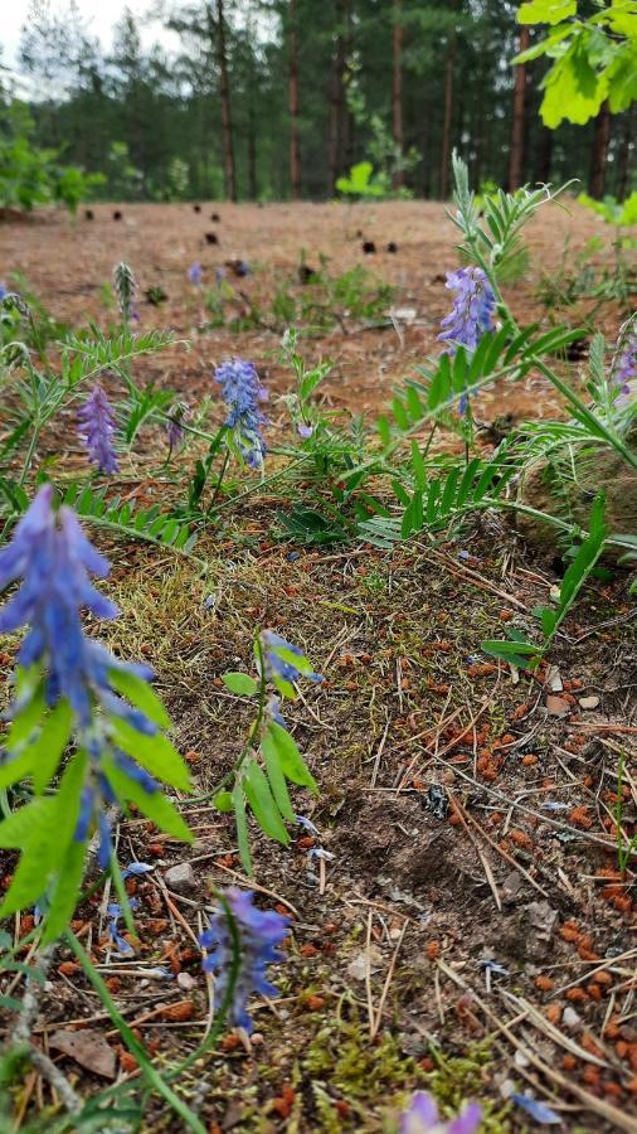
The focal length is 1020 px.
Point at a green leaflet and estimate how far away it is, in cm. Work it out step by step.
Position in the image: (147, 801)
Endpoints: (102, 764), (191, 838)
Apparent size = sqrt((191 - 102)^2 + (838 - 764)^2) = 116 px
Actual size ≈ 2.1 cm
Depth = focal length * actual size / apparent size = 1020 * 2.1 / 116 = 18.5 cm
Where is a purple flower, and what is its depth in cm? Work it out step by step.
Position in the image: (243, 950)
Endpoints: (241, 1027), (243, 890)
Apparent size = sqrt((243 - 241)^2 + (1027 - 890)^2) = 137 px
Actual size ≈ 2.8 cm
Depth = focal length * actual size / apparent size = 1020 * 2.8 / 137 = 20.8 cm
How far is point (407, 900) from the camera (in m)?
0.26
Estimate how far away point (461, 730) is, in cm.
30.0
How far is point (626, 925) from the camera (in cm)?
24.3
